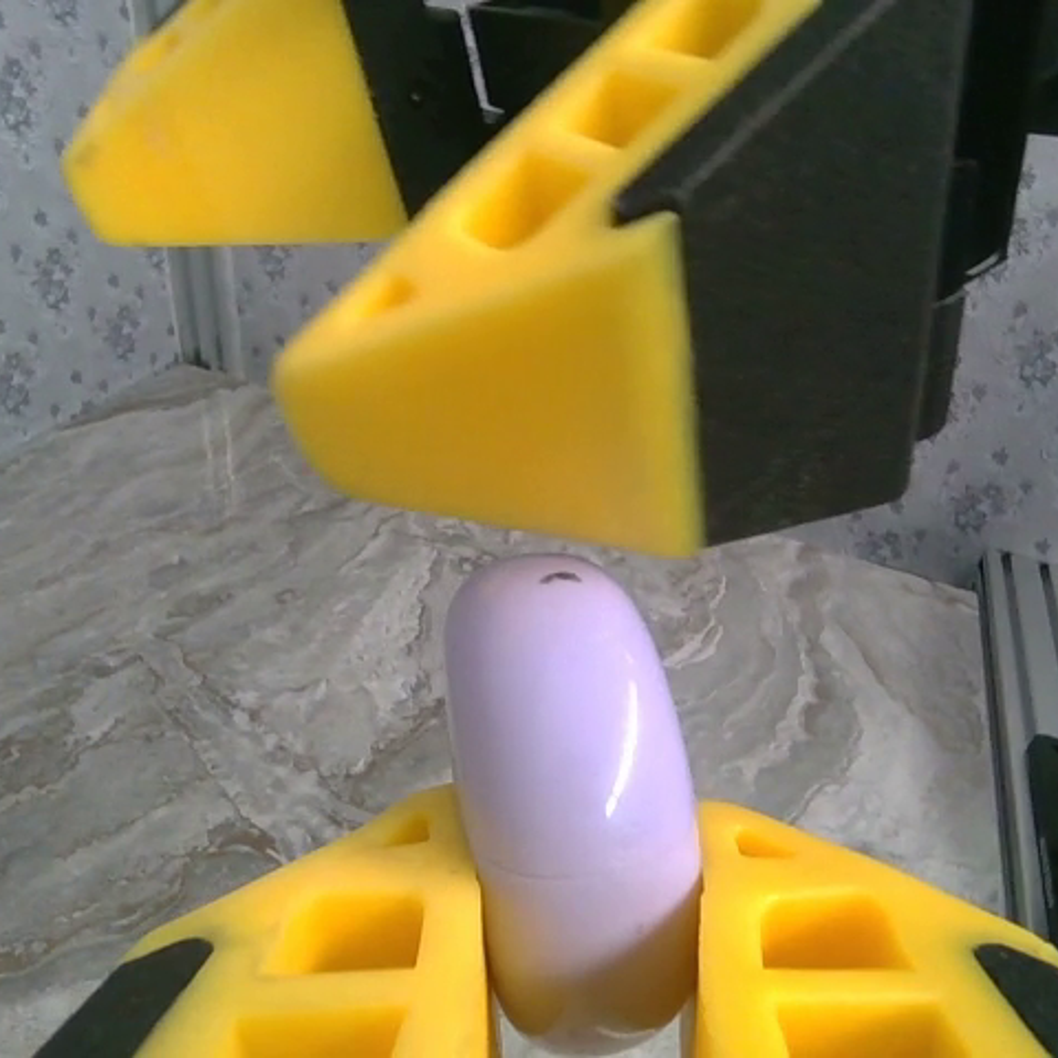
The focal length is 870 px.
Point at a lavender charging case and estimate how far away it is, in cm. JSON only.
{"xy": [578, 772], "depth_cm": 6.9}
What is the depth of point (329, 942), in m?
0.069
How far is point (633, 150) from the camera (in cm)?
6.9
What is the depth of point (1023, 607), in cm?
64.0
